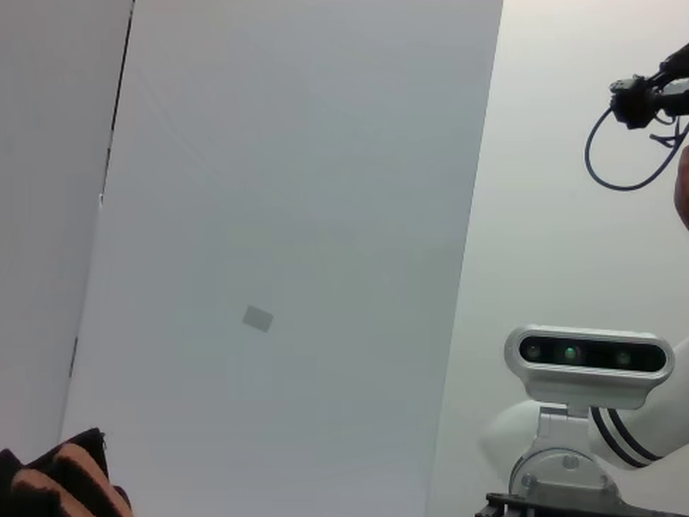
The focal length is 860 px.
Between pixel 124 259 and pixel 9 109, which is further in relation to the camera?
pixel 124 259

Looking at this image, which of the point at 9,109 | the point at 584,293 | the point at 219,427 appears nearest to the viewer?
the point at 9,109

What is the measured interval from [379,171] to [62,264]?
1.163 ft

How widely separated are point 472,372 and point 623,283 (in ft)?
1.283

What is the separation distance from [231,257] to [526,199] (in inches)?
47.31

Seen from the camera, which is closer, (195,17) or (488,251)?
(195,17)

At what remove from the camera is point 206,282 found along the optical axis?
36.79 inches

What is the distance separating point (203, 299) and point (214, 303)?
14mm

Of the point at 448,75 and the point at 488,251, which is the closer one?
the point at 448,75

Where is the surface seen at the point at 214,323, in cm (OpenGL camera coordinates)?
(-14.1, -7.1, -92.8)

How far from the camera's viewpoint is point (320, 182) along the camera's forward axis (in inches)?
37.12

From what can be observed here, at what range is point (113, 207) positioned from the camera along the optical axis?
0.954 m

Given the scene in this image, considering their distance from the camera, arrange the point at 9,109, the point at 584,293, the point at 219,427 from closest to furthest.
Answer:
the point at 9,109 < the point at 219,427 < the point at 584,293

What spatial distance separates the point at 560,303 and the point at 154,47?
1273 millimetres

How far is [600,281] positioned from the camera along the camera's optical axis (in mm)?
1979

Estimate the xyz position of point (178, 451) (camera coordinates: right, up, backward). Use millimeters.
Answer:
(-179, -208, -911)

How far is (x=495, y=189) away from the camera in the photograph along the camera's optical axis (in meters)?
2.008

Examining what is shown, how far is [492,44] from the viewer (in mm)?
957

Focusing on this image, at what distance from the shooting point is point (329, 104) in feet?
3.135

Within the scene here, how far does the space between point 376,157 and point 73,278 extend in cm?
35.6

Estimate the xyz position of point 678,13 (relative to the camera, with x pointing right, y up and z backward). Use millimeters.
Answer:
(756, 556, -2028)

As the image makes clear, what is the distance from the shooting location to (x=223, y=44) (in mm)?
973

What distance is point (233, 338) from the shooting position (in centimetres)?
92.4
